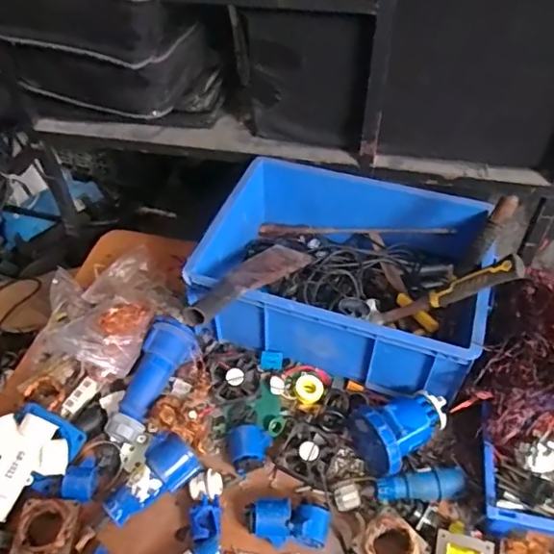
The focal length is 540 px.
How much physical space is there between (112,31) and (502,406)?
0.87 m

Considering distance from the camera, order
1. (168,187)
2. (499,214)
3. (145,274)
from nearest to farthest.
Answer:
(499,214) < (145,274) < (168,187)

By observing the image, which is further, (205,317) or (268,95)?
(268,95)

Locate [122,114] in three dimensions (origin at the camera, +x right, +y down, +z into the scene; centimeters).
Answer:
(-30.0, -31.5, 104.6)

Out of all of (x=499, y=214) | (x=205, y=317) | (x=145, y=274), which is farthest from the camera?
(x=145, y=274)

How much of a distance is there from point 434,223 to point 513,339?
31.8cm

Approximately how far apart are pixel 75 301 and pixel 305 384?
18.92 inches

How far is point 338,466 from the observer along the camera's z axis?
863mm

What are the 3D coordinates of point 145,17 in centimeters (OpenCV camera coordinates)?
(-22.3, -44.0, 91.4)

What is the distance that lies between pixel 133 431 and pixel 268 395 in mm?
226

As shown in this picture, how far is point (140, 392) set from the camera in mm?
879

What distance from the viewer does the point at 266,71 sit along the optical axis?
3.294 feet

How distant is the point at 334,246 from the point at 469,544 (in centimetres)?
57.5

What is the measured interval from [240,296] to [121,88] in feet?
1.51

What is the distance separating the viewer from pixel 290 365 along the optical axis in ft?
3.12

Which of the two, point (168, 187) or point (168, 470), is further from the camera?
point (168, 187)

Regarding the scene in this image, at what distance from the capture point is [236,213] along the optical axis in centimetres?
100.8

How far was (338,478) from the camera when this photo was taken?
85.1cm

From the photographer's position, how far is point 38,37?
93.0 cm

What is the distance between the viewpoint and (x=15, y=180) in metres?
1.59

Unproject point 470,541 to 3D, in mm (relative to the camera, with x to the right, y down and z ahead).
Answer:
(264, 360, 732)

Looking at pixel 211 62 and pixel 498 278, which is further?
pixel 211 62

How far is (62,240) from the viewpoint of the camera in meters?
1.55
